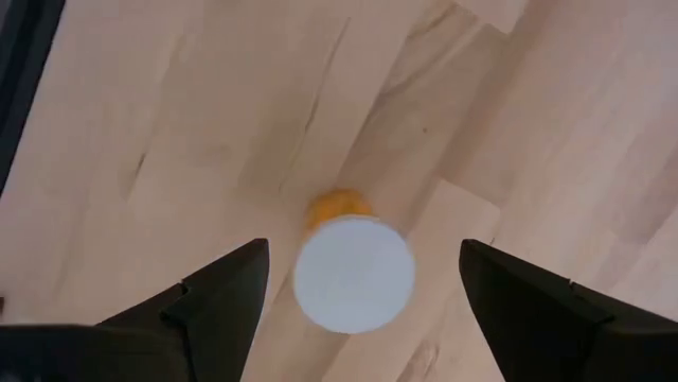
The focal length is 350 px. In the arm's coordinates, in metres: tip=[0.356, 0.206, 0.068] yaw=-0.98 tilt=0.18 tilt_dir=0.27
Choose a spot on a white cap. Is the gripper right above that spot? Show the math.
White cap: pixel (352, 274)
Where the gripper would land: (366, 241)
Gap right in the picture: about -0.004 m
Gap up in the picture: about -0.012 m
Picture right, in the arm's axes = (cos(yaw), sin(yaw)) = (cos(-0.98), sin(-0.98)) = (0.557, -0.830)
Picture up, in the arm's axes = (-sin(yaw), cos(yaw)) = (0.830, 0.557)
Move = gap right * picture right + gap up * picture up = -0.004 * (0.557, -0.830) + (-0.012) * (0.830, 0.557) = (-0.012, -0.003) m
Goal = tip + move = (0.356, 0.206) + (-0.012, -0.003) = (0.344, 0.203) m
Distance to move = sqrt((-0.012)^2 + (-0.003)^2) = 0.012 m
Lined up (within 0.02 m)? 0.012 < 0.02, so yes
